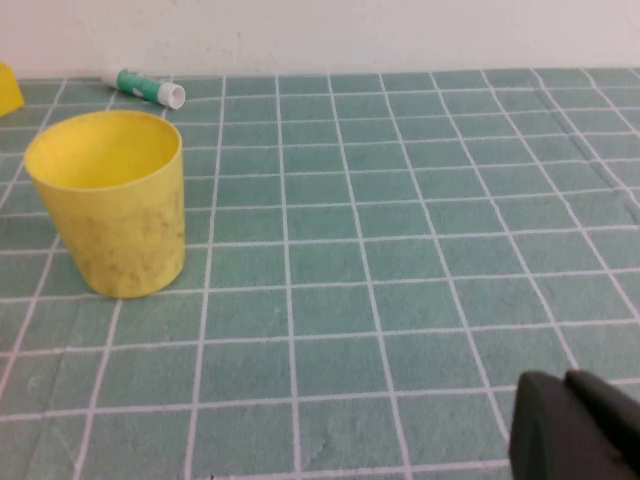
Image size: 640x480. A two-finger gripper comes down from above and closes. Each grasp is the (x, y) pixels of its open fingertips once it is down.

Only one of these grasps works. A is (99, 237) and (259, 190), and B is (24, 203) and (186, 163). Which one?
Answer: B

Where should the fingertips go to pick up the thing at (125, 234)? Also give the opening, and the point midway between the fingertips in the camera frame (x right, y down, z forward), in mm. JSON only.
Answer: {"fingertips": [[27, 210], [197, 180]], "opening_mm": 90, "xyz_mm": [-108, -29, 334]}

